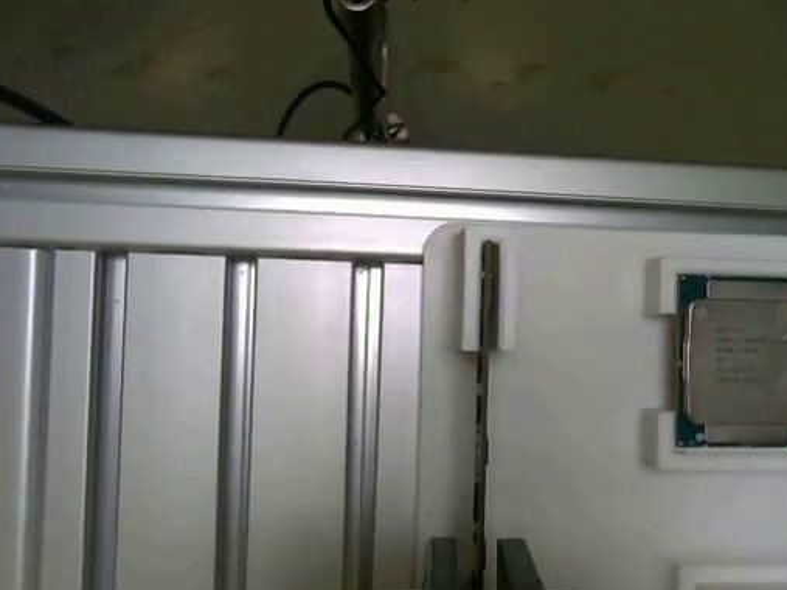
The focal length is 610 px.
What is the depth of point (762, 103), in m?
1.114
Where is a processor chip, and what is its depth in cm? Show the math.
Position in the image: (750, 329)
Edge pixels: (747, 445), (749, 278)
Apparent size = sqrt((749 - 747)^2 + (445 - 278)^2) = 167 px
Physical size: about 5.0 cm
Depth = focal length * physical size / apparent size = 610 * 5.0 / 167 = 18.3 cm
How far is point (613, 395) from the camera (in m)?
0.190
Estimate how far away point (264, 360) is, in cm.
19.1
